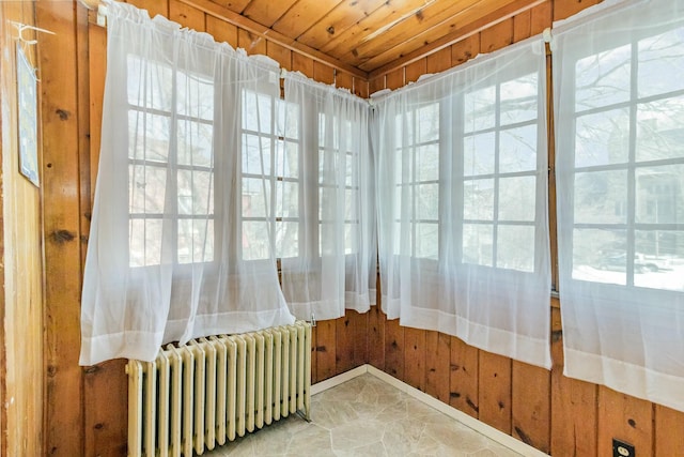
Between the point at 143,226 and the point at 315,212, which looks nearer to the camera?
the point at 143,226

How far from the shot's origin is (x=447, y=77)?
2.02 meters

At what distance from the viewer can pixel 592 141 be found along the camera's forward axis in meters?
1.46

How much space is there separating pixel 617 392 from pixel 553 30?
178 centimetres

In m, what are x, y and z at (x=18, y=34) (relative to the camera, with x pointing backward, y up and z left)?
(-1.01, 0.62, 1.04)

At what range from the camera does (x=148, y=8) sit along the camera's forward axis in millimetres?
1609

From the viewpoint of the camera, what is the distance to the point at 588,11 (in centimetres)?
147

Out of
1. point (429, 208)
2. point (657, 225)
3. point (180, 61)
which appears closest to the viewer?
point (657, 225)

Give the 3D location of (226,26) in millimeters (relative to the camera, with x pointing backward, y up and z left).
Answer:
(-1863, 1198, 688)

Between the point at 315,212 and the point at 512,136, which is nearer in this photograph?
the point at 512,136

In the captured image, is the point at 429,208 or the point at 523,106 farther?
the point at 429,208

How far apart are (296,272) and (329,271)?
0.25 meters

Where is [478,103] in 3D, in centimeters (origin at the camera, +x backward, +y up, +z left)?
(-187, 74, -81)

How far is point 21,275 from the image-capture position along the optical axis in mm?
1062

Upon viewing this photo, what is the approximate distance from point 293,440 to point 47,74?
2242mm

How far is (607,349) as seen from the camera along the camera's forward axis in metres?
1.42

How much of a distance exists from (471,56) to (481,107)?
386mm

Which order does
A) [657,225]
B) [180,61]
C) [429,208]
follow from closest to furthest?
[657,225] → [180,61] → [429,208]

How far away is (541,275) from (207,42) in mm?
2155

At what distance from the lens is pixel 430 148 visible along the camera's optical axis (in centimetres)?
212

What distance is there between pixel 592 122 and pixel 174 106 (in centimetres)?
201

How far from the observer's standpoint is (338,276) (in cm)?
224

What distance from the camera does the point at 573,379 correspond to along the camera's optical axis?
63.6 inches
